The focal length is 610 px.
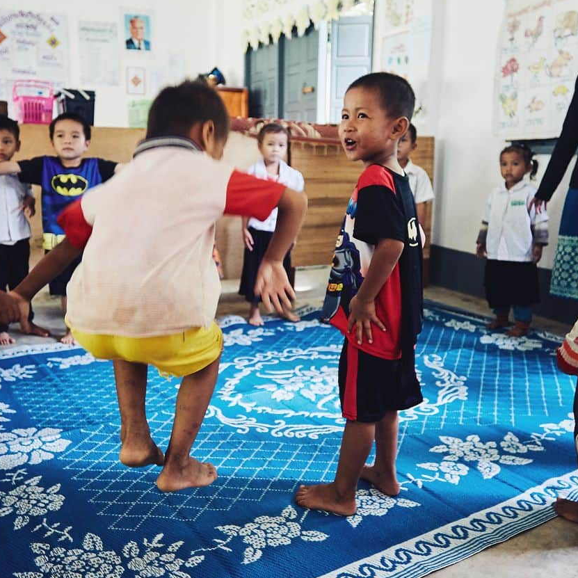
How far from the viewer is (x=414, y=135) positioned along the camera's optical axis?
142 inches

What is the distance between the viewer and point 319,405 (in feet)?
7.62

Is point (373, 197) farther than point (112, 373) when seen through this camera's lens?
No

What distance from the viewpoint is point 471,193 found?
445 cm

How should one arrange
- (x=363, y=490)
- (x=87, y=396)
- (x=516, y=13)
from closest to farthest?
(x=363, y=490), (x=87, y=396), (x=516, y=13)

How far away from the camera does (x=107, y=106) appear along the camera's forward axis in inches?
296

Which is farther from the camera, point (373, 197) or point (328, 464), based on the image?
point (328, 464)

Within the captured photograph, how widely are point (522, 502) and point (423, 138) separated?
337 cm

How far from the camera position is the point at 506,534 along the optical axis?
1525mm

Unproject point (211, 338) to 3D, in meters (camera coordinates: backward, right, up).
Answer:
(-1.29, -0.16, -0.10)

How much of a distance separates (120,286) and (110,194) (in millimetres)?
174

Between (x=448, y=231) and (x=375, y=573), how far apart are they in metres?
3.63

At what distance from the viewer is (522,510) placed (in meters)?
1.63

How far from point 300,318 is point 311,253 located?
2.16 ft

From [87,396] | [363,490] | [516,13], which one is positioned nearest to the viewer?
[363,490]

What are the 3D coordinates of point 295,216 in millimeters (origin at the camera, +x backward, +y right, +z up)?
(-1148, 13, 137)

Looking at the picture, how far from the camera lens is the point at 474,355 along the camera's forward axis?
299 centimetres

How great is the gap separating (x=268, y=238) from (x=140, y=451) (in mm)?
2344

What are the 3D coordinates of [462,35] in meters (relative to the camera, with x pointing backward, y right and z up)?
(-4.43, 1.27, 1.85)

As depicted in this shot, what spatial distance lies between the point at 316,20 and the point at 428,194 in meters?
2.86

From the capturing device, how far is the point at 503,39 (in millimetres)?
4102

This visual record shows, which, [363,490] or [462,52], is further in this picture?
[462,52]

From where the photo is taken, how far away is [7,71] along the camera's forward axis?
694 centimetres
